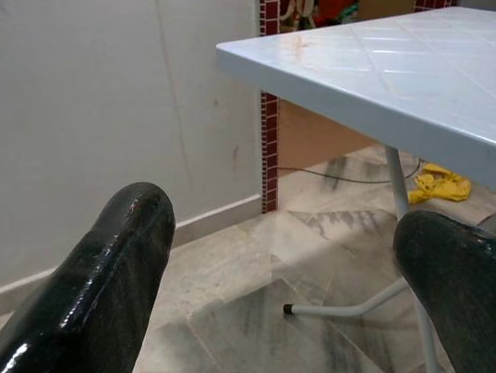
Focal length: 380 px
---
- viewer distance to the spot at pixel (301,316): 103.4 cm
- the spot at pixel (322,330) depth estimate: 99.3 cm
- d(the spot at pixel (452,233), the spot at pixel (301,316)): 102.1 cm
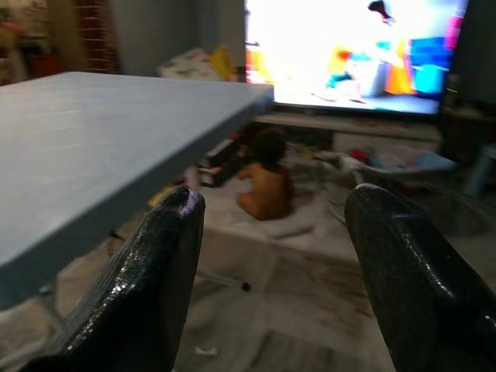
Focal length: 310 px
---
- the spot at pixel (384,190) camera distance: 9.2 cm
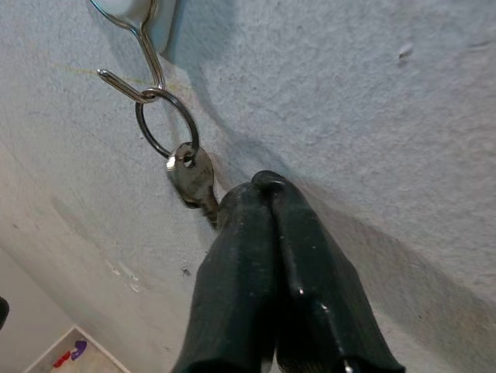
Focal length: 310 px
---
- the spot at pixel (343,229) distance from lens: 10.7 cm
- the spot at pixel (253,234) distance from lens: 7.0 cm
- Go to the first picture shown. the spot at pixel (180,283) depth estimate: 116.9 cm
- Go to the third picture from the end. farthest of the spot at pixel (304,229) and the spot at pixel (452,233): the spot at pixel (304,229)
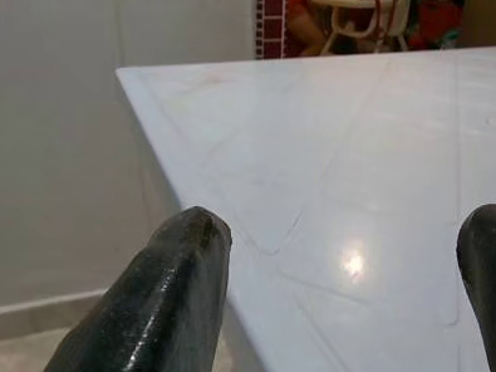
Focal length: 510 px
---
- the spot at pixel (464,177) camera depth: 40.6 cm
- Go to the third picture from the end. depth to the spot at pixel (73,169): 41.8 cm
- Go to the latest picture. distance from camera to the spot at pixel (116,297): 7.0 cm
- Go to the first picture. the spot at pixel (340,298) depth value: 107.8 cm
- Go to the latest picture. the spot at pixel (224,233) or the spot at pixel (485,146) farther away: the spot at pixel (485,146)
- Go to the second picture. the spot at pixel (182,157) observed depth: 45.9 cm
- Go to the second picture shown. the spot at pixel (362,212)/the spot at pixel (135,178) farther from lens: the spot at pixel (135,178)
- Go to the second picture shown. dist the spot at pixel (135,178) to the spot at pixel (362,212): 33.5 cm
